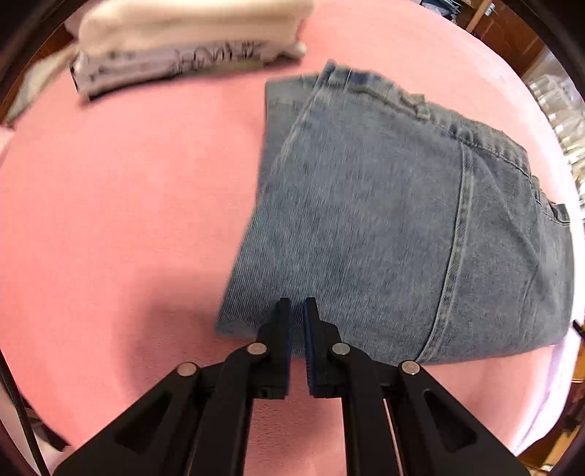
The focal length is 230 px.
Along the viewing direction, how far away is the surface at [285, 150]?

161 mm

What's the additional depth of the surface at [234, 113] compared with the surface at [446, 382]?

46 mm

Report the depth value at the pink bedspread @ [117, 205].

148 mm

Now determine: the surface at [124, 378] or the surface at [256, 358], which is farther from the camera?

The surface at [124, 378]

How far is the surface at [169, 286] from where the picture was taken?

137 mm

Guess how far the surface at [252, 304] is from the lens.

128 mm

